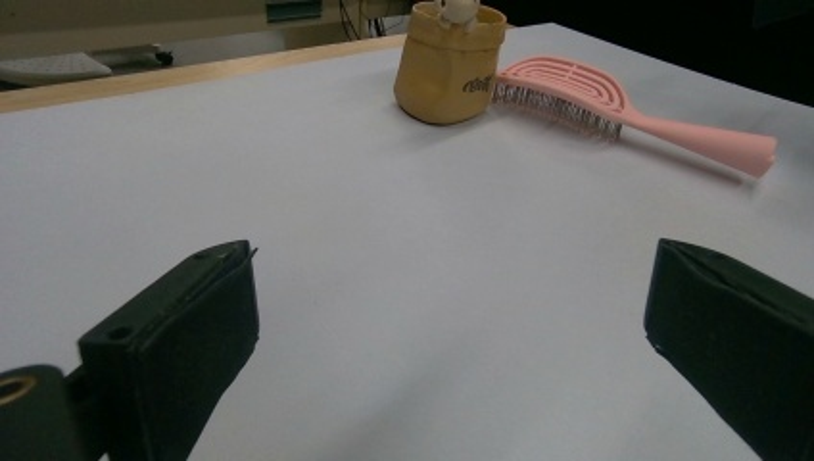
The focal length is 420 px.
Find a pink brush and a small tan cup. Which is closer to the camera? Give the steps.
Pink brush: at (557, 87), depth ≈ 34.4 cm
Small tan cup: at (448, 66), depth ≈ 31.0 cm
Depths: 31.0 < 34.4
Closer to the camera: small tan cup
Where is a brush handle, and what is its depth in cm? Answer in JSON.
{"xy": [738, 148], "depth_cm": 30.8}
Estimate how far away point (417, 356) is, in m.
0.175
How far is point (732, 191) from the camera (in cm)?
31.2
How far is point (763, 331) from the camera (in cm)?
6.5
